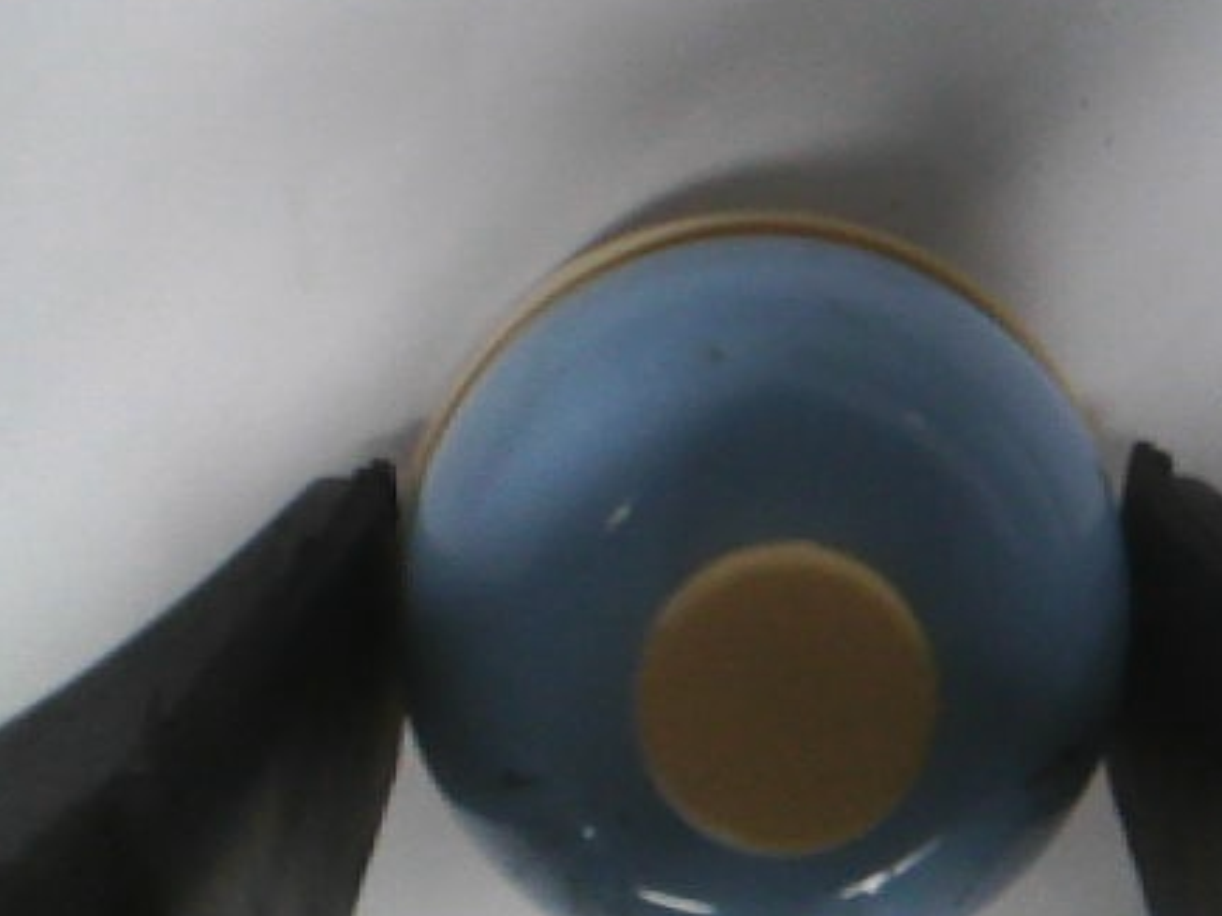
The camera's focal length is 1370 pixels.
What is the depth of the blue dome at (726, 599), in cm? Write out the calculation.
Actual span: about 5.4 cm
Edge pixels: (408, 599), (1125, 599)
Span in the image = 1125 - 408 = 717 px
Distance = focal length * actual span / span in the image = 1370 * 5.4 / 717 = 10.3 cm
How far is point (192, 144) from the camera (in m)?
0.132
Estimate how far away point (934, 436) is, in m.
0.100
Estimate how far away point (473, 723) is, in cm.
10.1
